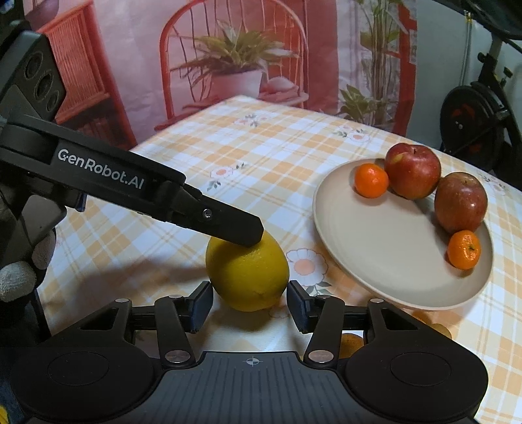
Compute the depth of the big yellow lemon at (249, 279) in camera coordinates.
12.8 centimetres
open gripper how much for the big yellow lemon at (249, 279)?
4.7 centimetres
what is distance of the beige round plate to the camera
20.1 centimetres
